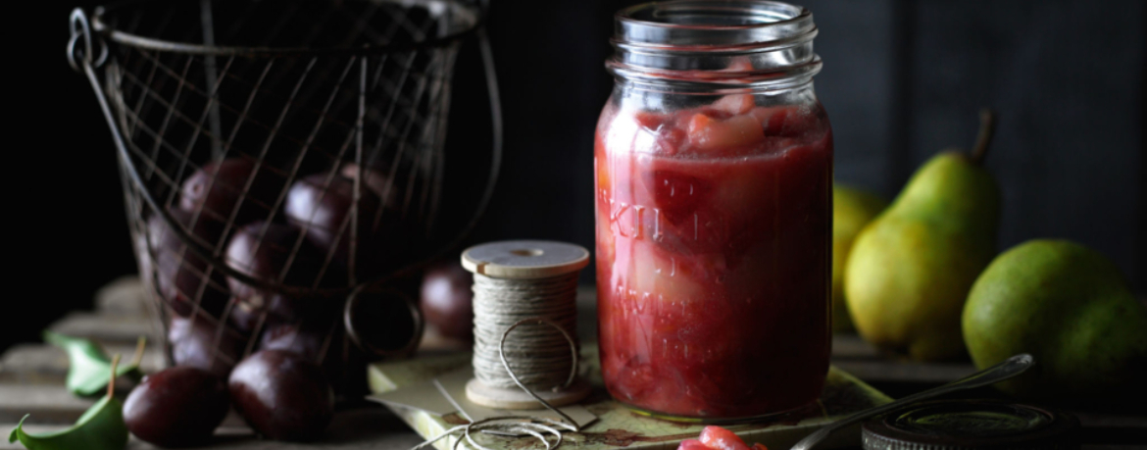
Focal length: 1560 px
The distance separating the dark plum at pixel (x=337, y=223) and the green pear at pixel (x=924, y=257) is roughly 262 mm.
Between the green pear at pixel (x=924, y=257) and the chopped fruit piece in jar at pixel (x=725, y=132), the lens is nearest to the chopped fruit piece in jar.
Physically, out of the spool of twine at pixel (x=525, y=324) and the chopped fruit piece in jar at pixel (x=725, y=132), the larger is the spool of twine.
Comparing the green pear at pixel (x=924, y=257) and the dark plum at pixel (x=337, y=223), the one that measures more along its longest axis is the green pear.
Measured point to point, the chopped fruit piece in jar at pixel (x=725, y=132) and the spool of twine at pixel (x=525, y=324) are 119 mm apart.
